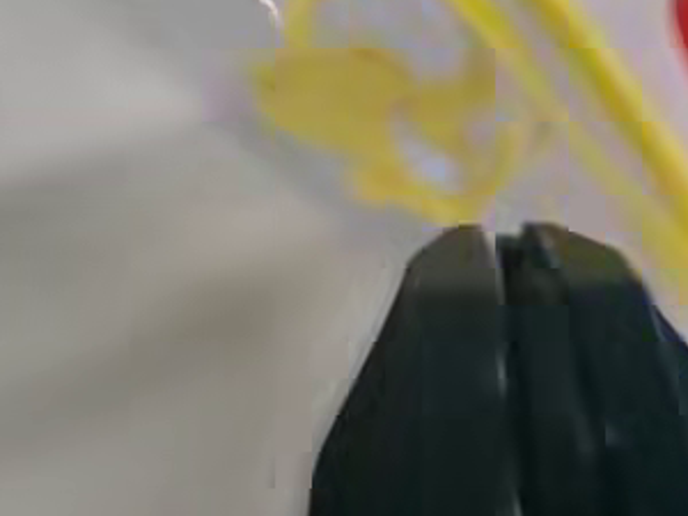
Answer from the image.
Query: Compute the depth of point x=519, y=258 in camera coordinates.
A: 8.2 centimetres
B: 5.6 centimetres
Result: A
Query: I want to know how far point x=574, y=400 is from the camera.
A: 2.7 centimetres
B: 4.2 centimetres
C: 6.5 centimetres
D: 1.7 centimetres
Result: C
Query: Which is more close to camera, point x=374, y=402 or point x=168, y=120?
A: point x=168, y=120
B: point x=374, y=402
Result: B
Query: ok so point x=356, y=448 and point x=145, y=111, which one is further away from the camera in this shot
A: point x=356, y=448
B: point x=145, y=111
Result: B
